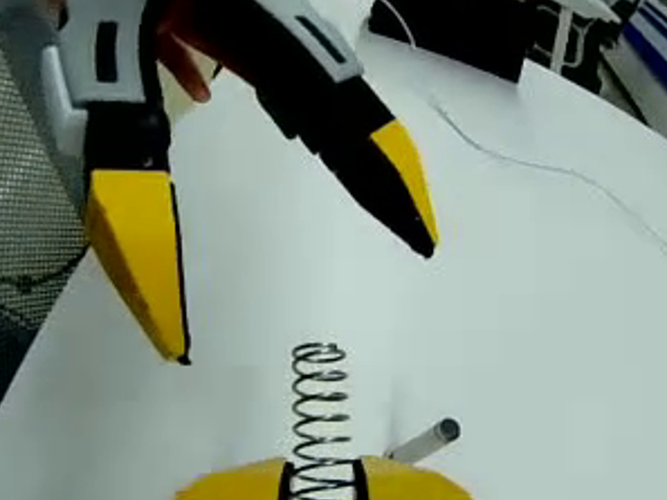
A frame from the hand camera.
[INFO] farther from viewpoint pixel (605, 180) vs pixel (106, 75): pixel (605, 180)
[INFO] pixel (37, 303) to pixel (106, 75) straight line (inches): 8
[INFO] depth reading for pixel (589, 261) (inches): 16
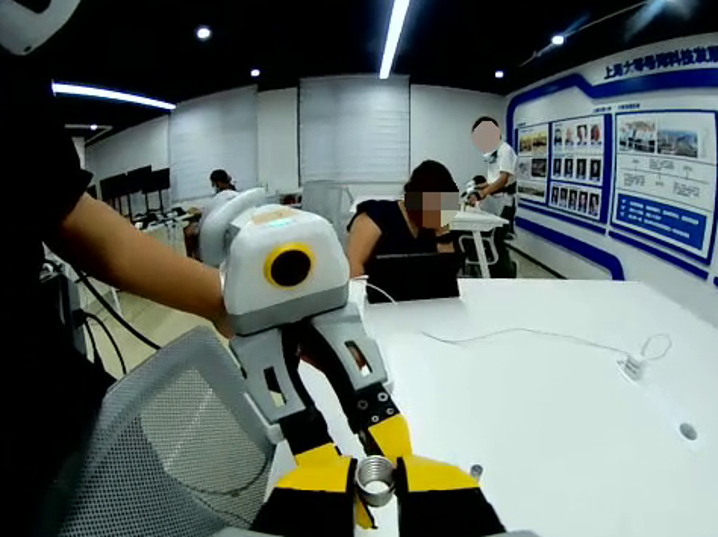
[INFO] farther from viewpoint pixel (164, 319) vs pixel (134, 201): pixel (134, 201)
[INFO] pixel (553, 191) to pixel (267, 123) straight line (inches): 160
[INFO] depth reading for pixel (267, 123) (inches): 174
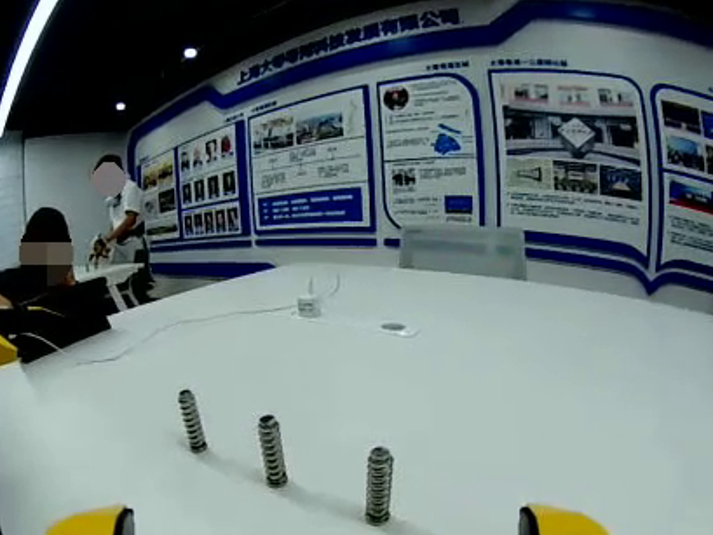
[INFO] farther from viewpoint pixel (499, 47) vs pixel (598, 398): pixel (499, 47)
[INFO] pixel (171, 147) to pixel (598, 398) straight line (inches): 169
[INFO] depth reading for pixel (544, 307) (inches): 29
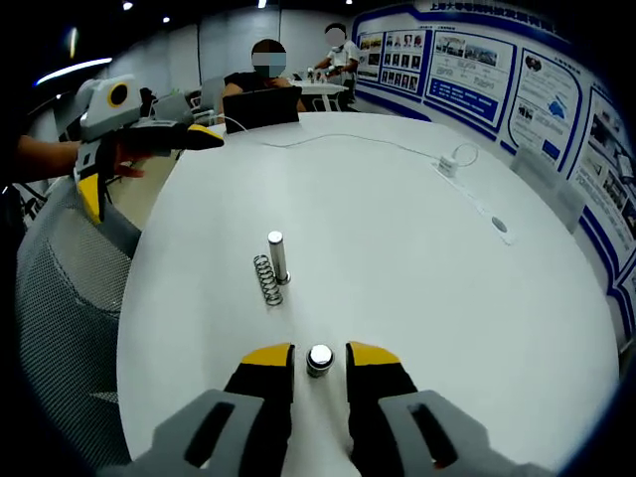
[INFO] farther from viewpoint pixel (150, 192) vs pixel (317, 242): pixel (150, 192)
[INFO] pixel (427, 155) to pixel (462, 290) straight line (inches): 16
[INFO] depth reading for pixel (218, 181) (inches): 13
